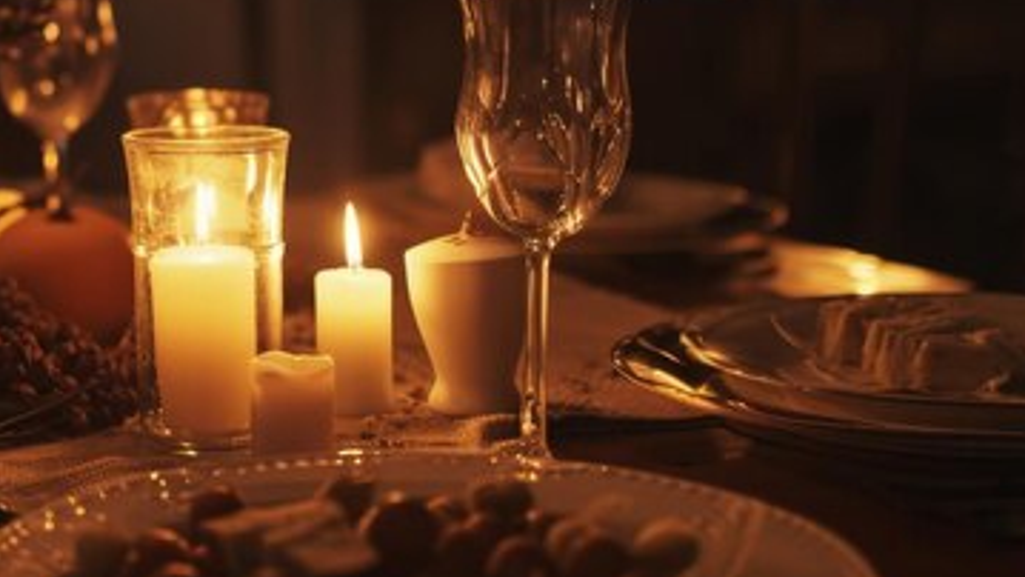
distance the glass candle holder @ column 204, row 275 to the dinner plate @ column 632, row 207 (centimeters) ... 54
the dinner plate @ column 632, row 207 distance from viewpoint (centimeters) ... 183
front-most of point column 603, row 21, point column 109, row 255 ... point column 603, row 21
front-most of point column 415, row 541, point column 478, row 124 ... point column 415, row 541
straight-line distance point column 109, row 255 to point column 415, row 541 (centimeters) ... 48
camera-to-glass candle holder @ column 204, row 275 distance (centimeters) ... 135
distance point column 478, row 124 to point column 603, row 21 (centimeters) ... 7
